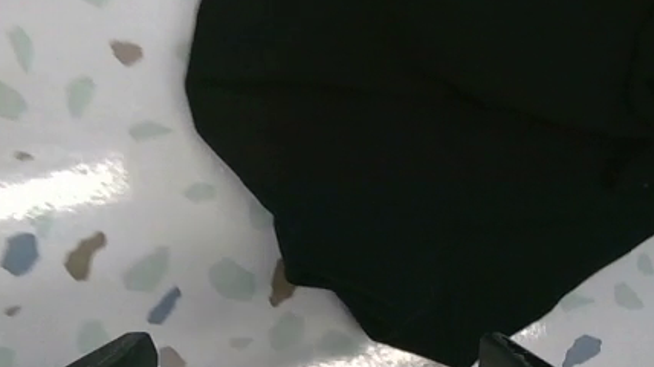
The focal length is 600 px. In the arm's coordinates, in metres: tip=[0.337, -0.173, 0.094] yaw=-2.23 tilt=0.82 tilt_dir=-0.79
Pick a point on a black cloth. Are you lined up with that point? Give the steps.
Black cloth: pixel (471, 83)
Spot straight below the gripper: (293, 305)
Error right in the image ≈ 0.058 m
Error up in the image ≈ 0.079 m
Image right, in the arm's axes = (cos(yaw), sin(yaw)) = (cos(-2.23), sin(-2.23)) = (-0.612, -0.790)
Image up, in the arm's axes = (-sin(yaw), cos(yaw)) = (0.790, -0.612)
Move = error right × image right + error up × image up = 0.058 × (-0.612, -0.790) + 0.079 × (0.790, -0.612) = (0.027, -0.094) m
Goal = tip + move = (0.337, -0.173) + (0.027, -0.094) = (0.364, -0.267) m
Length of the move = √(0.027² + (-0.094)²) = 0.098 m
Lined up (within 0.02 m)? 0.098 ≥ 0.02, so no
